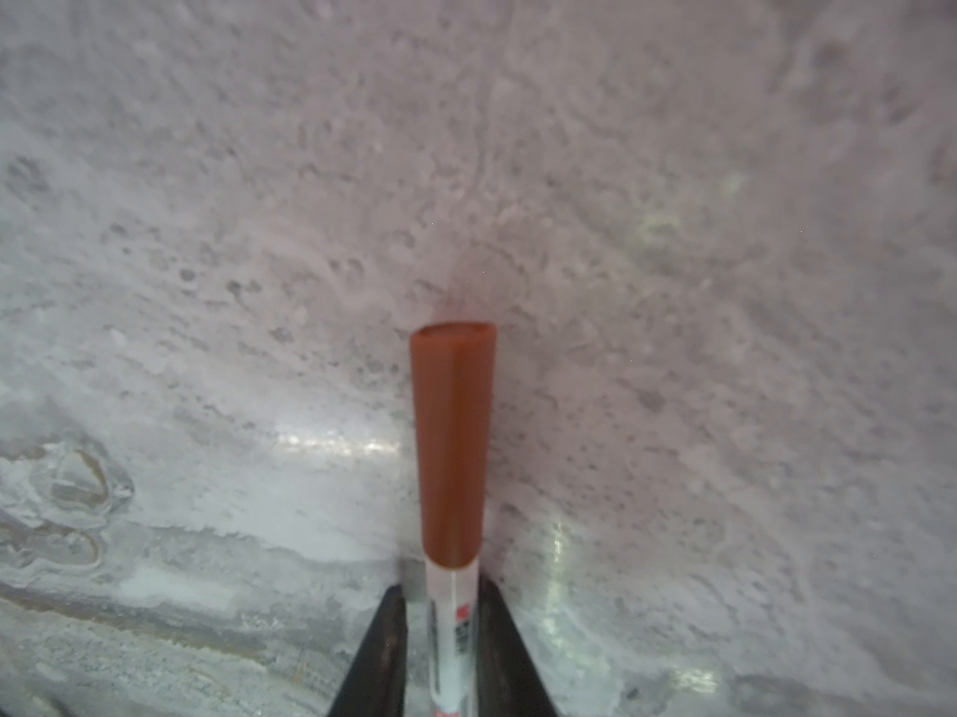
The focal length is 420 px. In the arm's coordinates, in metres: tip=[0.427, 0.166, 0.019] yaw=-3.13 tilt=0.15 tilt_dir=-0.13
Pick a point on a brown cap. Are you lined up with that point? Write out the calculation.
Brown cap: pixel (454, 519)
Where the gripper would land: (434, 608)
Error right in the picture: about 0.005 m
Error up in the picture: about 0.035 m
Picture right, in the arm's axes = (cos(yaw), sin(yaw)) = (cos(-3.13), sin(-3.13)) = (-1.000, -0.012)
Picture up, in the arm's axes = (-sin(yaw), cos(yaw)) = (0.012, -1.000)
Move = error right * picture right + error up * picture up = 0.005 * (-1.000, -0.012) + 0.035 * (0.012, -1.000) = (-0.005, -0.035) m
Target = tip + move = (0.427, 0.166) + (-0.005, -0.035) = (0.422, 0.131) m
Distance to move = sqrt((-0.005)^2 + (-0.035)^2) = 0.035 m
Lined up (within 0.02 m)? 0.035 >= 0.02, so no
